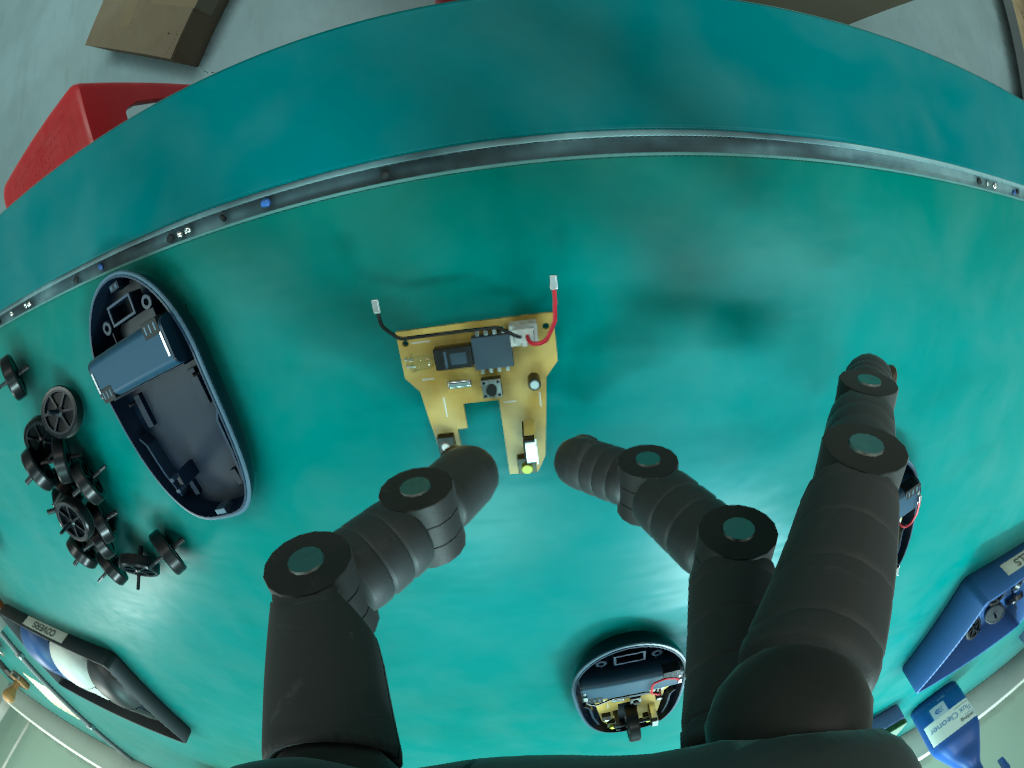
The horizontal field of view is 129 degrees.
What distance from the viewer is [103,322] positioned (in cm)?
13.1

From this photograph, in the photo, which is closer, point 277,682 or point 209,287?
point 277,682

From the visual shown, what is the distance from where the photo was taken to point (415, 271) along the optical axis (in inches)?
5.20

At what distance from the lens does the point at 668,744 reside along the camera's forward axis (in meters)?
0.261

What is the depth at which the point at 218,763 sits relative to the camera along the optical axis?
33.6 centimetres

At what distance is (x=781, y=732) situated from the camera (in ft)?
0.091

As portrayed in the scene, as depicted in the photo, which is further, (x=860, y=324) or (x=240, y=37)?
(x=240, y=37)

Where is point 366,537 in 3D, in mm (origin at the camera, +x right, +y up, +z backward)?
(-32, -34, -94)

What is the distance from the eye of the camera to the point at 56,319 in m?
0.133

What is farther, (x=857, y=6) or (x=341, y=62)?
(x=857, y=6)

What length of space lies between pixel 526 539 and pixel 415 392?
0.073 meters

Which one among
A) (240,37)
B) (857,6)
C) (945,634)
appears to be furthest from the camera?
(240,37)

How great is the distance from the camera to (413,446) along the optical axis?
155 mm

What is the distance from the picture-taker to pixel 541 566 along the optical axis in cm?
17.7

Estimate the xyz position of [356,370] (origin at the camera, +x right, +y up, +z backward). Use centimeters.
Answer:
(-5.1, 0.4, -14.4)

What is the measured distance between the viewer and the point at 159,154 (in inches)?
4.43

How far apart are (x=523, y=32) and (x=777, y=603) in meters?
0.144

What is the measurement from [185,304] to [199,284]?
0.033 ft

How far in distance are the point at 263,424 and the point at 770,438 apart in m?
0.192

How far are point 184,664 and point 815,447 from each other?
41.7 cm

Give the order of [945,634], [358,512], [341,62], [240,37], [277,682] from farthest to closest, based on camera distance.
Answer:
[240,37]
[945,634]
[358,512]
[341,62]
[277,682]

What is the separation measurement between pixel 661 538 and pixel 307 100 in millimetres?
156

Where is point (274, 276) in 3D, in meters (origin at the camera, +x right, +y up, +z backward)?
(-0.077, 0.035, -0.132)
